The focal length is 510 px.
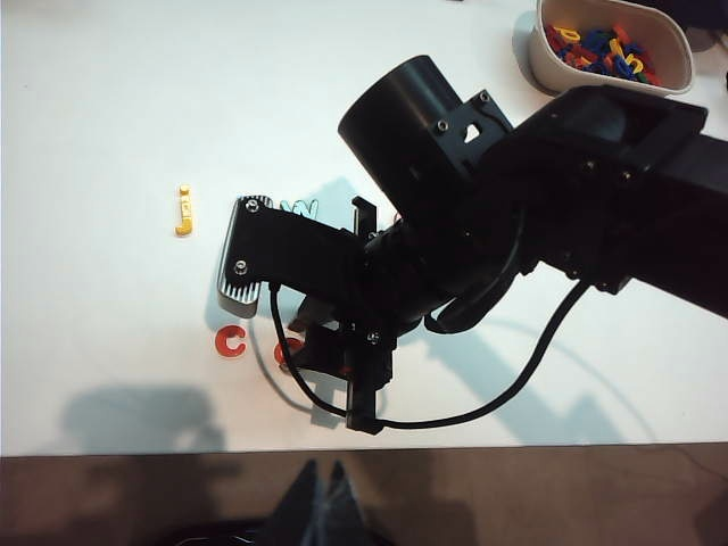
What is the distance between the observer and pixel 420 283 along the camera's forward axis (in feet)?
0.869

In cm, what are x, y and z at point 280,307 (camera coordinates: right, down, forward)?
(-7.5, 2.7, 41.6)

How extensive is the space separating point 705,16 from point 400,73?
54.2 centimetres

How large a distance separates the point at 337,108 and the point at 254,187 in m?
0.116

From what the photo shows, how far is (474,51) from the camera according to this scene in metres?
0.557

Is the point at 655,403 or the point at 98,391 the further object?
the point at 655,403

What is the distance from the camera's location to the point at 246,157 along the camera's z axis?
1.480 feet

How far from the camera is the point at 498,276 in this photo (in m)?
0.234

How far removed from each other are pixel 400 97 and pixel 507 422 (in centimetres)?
30.3

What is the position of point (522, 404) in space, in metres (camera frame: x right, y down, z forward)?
(0.128, 0.111, 0.444)

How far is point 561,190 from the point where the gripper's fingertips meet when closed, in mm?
145

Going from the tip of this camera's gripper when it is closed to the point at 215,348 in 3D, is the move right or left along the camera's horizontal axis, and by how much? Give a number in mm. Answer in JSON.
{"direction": "left", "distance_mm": 111}

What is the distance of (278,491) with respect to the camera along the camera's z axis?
1.036 meters

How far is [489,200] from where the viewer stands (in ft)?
0.712

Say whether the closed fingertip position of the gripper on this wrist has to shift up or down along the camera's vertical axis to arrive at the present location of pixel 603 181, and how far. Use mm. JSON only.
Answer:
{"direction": "up", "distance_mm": 71}

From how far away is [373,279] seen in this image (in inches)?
11.09

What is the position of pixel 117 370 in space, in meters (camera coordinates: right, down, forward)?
(-0.184, 0.069, 0.374)

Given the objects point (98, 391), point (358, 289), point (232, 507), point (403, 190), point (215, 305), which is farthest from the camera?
point (232, 507)

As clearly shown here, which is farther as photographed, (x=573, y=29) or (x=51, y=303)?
(x=573, y=29)

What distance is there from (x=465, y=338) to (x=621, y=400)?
156 mm

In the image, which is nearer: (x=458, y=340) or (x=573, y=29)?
(x=458, y=340)

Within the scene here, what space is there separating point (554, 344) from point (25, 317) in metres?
0.425

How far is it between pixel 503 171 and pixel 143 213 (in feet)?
1.028

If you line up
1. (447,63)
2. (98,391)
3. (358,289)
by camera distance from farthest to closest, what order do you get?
(447,63), (98,391), (358,289)

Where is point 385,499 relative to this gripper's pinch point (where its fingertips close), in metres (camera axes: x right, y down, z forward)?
(0.033, 0.428, 0.976)

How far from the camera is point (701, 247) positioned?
173mm

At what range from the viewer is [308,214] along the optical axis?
0.447m
